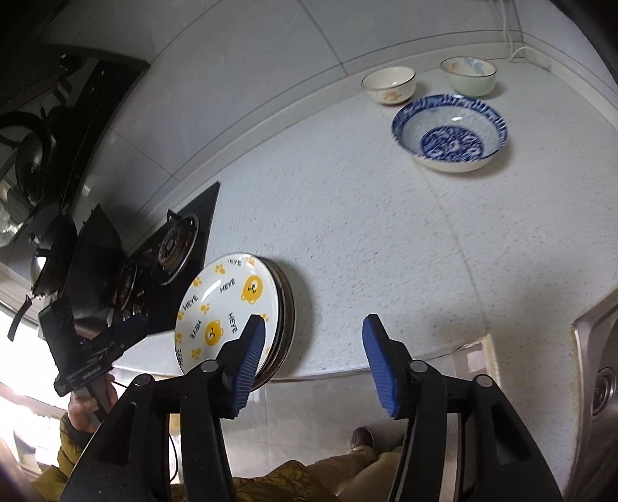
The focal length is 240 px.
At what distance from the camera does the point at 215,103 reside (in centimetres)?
41.4

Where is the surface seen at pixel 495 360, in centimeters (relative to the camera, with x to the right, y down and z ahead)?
(16.7, 9.0, 15.1)

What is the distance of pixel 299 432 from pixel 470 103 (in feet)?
4.44

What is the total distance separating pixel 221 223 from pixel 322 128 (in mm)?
279

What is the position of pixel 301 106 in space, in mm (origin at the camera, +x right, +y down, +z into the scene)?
(-19, -341, 446)

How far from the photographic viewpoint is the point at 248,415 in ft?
3.77

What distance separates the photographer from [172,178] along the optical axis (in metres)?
0.57

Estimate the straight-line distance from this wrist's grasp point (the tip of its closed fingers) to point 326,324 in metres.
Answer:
0.13

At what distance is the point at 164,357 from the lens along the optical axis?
0.41 metres

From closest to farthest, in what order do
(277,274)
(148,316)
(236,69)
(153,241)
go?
(277,274), (236,69), (148,316), (153,241)

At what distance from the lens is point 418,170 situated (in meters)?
0.27

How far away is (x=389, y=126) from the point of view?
0.32 metres

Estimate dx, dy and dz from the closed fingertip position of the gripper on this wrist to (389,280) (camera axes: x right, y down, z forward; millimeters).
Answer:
(82, -15, 109)

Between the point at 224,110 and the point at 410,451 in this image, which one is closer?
the point at 410,451

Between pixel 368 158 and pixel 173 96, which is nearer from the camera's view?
pixel 368 158

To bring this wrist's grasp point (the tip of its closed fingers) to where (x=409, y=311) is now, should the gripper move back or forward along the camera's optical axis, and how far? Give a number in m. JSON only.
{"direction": "forward", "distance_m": 0.086}

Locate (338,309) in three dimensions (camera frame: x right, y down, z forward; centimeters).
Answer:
(3.1, 5.5, 25.7)

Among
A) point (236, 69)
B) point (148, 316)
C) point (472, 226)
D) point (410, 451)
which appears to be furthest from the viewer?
point (148, 316)

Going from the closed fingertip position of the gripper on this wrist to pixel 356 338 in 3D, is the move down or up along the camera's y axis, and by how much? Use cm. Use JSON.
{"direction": "down", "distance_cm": 4.4}

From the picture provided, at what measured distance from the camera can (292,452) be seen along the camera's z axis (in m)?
0.94

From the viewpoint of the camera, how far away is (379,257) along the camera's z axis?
10.02 inches

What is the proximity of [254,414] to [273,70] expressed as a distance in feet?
4.96

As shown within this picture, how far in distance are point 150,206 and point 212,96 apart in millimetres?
438

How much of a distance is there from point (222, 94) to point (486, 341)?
606 mm

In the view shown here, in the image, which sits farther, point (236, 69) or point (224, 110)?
point (224, 110)

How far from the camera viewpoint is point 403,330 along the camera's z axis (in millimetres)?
211

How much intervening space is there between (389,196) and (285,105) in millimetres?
356
